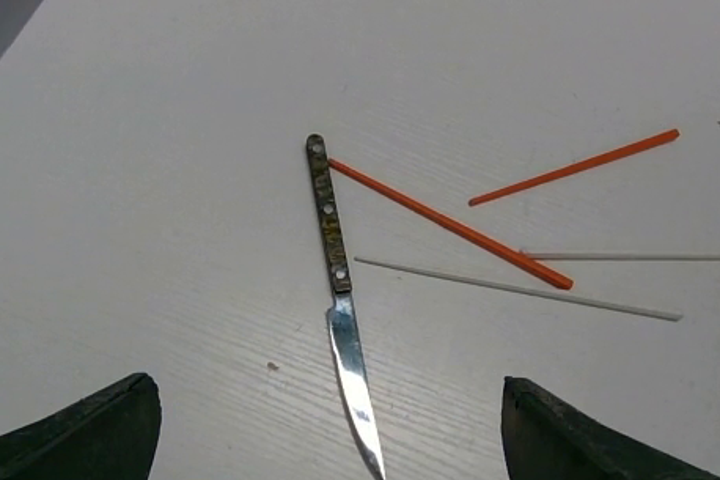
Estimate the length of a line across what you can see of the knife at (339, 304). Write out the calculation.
Physical span: about 22.5 cm
Edges: (309, 137), (369, 469)
Span in the image = sqrt((369 - 309)^2 + (469 - 137)^2) = 337 px
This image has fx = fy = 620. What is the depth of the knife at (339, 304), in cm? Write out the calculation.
Depth = focal length * physical span / span in the image = 620 * 22.5 / 337 = 41.4 cm
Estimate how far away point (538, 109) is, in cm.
46.8
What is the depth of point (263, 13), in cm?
45.7
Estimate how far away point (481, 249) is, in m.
0.425
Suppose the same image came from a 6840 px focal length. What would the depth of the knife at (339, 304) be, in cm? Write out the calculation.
Depth = focal length * physical span / span in the image = 6840 * 22.5 / 337 = 456.7 cm
